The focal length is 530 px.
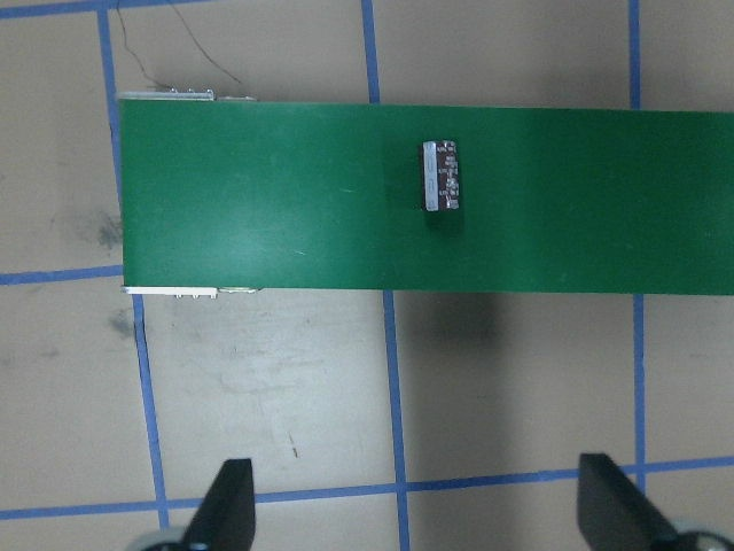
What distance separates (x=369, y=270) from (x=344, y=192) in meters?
0.068

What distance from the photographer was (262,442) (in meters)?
0.530

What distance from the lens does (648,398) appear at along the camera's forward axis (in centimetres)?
52.7

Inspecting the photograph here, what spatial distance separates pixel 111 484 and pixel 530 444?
423 millimetres

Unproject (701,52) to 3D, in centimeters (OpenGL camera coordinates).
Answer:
(30.7, 20.8, -49.3)

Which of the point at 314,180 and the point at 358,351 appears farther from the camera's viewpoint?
the point at 358,351

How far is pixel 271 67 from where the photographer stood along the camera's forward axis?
493mm

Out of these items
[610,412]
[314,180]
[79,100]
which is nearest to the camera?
[314,180]

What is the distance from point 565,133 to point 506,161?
0.177ft

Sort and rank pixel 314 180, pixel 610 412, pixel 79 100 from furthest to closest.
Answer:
pixel 610 412, pixel 79 100, pixel 314 180

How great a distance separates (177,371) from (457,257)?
29.5 centimetres

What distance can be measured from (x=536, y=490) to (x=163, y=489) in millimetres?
377

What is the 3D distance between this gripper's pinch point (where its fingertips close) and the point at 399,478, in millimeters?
402

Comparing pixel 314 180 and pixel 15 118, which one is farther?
pixel 15 118

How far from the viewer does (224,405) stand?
0.526 m

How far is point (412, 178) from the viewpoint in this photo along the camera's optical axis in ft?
1.432

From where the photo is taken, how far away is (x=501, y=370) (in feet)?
1.717

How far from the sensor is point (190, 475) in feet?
1.750

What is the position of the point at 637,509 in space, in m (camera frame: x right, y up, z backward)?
(0.058, -0.051, -0.115)

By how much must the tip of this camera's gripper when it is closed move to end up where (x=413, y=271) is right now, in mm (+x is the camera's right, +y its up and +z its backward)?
(23, 61, -281)

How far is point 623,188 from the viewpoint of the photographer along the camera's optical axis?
44.0 cm

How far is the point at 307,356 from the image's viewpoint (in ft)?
1.710

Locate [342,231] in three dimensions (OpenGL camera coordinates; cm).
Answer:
(-2.5, 3.6, -43.8)

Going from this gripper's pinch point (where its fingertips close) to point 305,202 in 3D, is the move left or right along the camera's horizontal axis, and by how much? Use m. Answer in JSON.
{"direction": "left", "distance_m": 0.066}

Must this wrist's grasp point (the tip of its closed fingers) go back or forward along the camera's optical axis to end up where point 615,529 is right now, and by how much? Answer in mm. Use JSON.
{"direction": "back", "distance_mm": 38}

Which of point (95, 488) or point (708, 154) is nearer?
point (708, 154)

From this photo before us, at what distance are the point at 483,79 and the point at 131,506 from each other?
1.786ft
